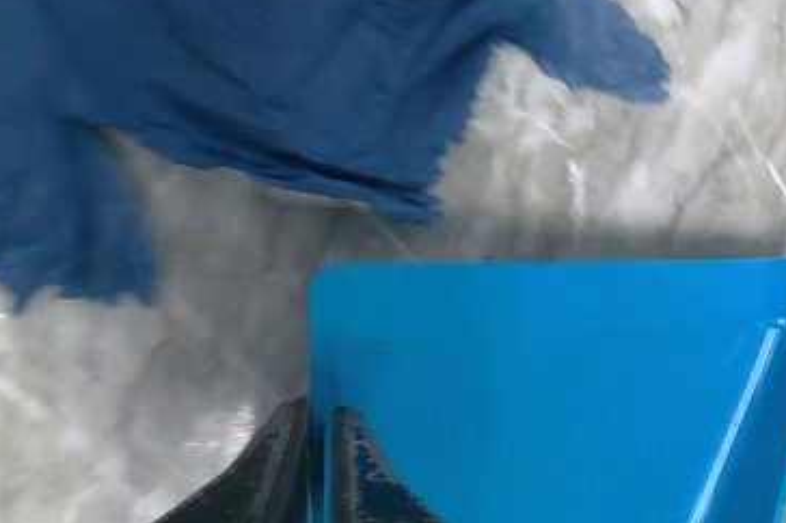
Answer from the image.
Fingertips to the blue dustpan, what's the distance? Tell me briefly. 7.7 centimetres.
